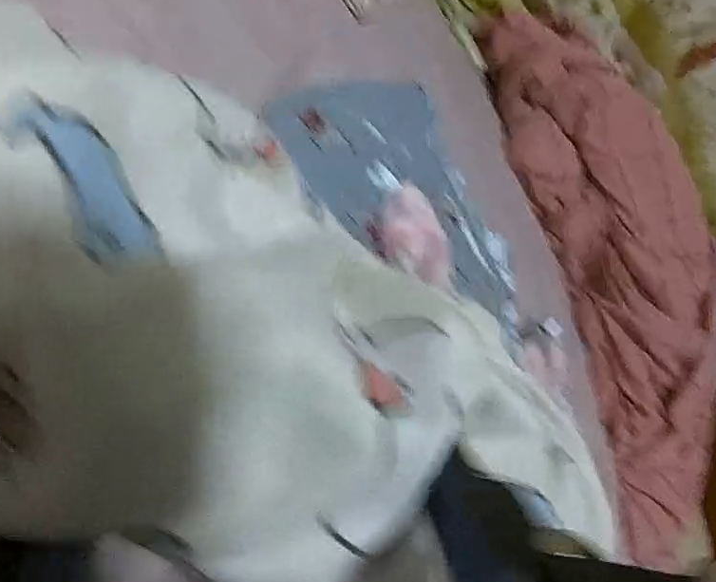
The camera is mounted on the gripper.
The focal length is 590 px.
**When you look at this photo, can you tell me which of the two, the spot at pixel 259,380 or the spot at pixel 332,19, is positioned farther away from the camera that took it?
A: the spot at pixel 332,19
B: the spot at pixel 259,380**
A

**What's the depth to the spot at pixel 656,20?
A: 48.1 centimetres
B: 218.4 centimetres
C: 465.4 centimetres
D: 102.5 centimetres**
D

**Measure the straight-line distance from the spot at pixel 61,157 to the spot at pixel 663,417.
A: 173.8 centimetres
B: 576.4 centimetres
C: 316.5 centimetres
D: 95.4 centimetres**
D

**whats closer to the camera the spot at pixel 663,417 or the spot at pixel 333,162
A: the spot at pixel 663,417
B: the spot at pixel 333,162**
B

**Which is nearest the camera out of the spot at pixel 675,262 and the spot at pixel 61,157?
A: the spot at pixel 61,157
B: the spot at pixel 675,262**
A

